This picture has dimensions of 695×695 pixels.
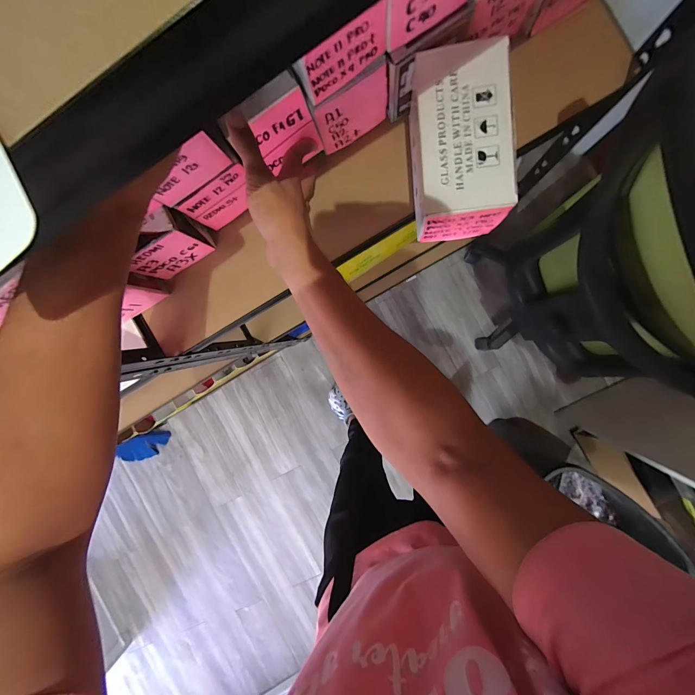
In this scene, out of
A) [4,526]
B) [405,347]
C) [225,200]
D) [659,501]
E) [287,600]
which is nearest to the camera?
[4,526]

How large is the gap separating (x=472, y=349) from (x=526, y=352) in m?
0.204

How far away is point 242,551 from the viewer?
4.484 ft

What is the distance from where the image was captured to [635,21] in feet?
1.191

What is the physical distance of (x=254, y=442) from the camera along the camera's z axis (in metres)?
1.369

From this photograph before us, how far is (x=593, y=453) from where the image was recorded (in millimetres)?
1106

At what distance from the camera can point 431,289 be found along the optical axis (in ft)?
3.963

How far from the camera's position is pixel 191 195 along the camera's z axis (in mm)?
371

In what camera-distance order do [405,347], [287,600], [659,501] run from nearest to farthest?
1. [405,347]
2. [659,501]
3. [287,600]

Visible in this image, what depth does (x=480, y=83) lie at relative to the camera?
318mm

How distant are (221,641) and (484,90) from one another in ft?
6.569

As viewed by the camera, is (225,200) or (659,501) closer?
(225,200)

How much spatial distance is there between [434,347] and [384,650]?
110.7 centimetres

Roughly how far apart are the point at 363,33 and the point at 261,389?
121.0 centimetres

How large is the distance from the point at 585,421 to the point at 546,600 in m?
1.095

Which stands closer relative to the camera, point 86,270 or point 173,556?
point 86,270

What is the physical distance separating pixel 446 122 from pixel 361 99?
0.374ft

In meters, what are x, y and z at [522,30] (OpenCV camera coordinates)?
(0.214, -0.388, 0.384)

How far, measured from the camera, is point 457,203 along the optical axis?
12.94 inches

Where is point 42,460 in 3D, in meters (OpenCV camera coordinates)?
(-0.185, 0.069, 0.190)

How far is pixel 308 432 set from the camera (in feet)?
4.375

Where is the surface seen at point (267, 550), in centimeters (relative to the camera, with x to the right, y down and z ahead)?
(-34.7, 88.5, 136.9)
